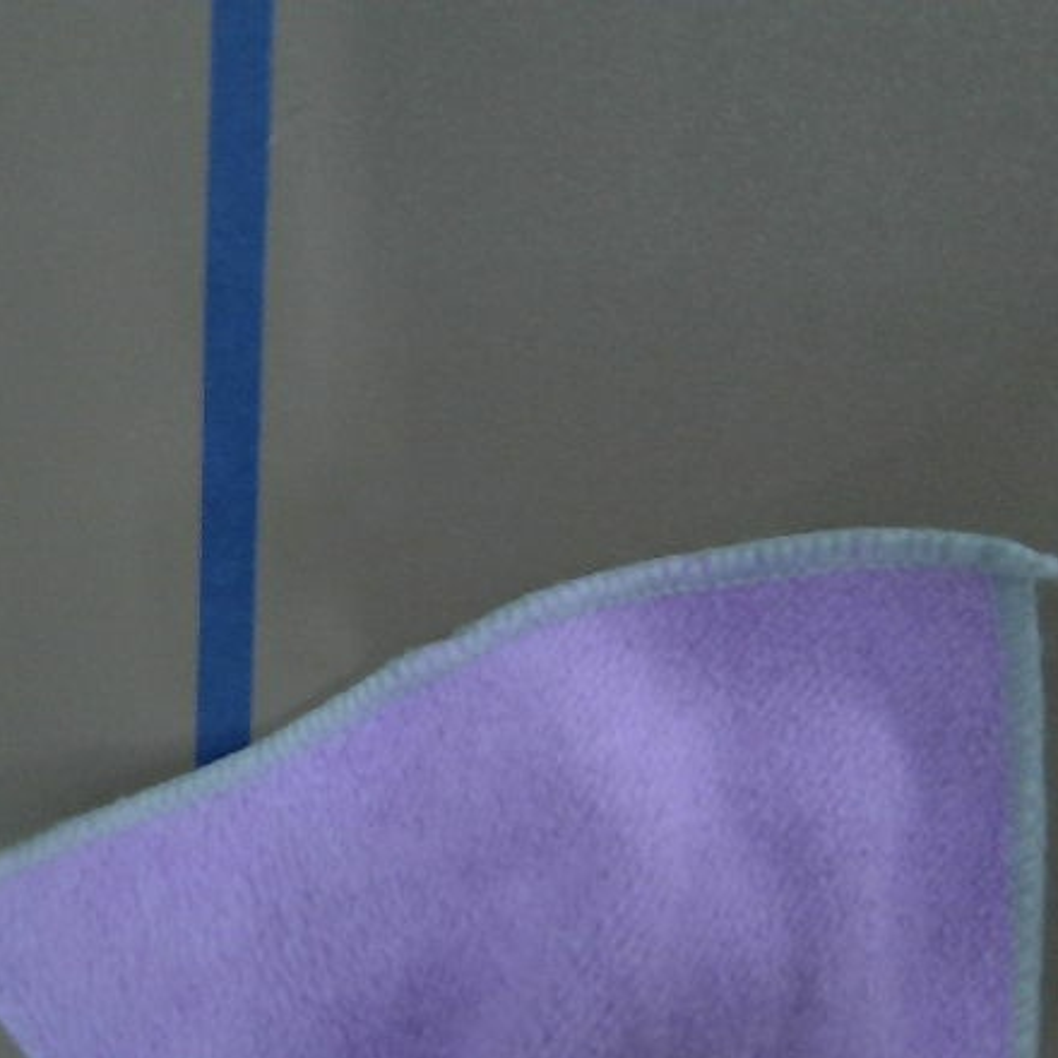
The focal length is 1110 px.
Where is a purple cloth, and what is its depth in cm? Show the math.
Location: (679, 840)
Opposite edges: (34, 841), (1039, 841)
Apparent size = 1039 − 34 = 1005 px
True size ≈ 16.6 cm
Depth = focal length × true size ÷ apparent size = 1110 × 16.6 ÷ 1005 = 18.3 cm
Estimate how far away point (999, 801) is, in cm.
16.6
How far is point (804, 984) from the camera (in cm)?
16.7
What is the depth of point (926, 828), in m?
0.168
